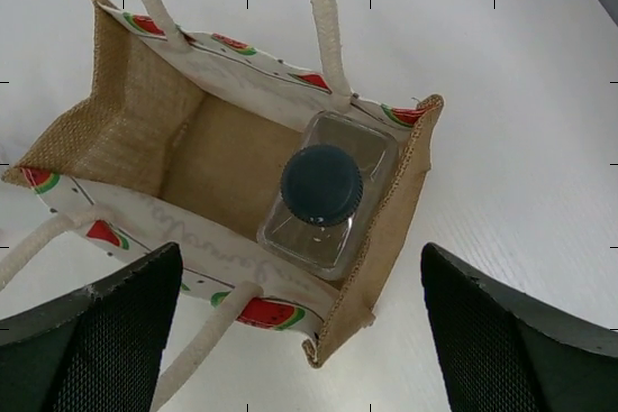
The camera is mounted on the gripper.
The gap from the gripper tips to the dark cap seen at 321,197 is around 4.4 centimeters.
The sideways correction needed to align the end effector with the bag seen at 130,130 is 11.7 centimeters to the left.
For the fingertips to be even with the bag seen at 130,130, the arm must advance 14.1 centimeters.
